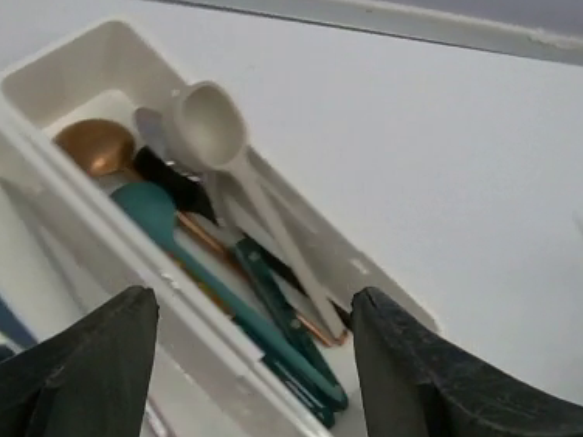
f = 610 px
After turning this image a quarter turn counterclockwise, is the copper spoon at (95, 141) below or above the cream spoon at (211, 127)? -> below
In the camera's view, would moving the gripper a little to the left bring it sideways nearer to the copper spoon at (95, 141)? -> yes
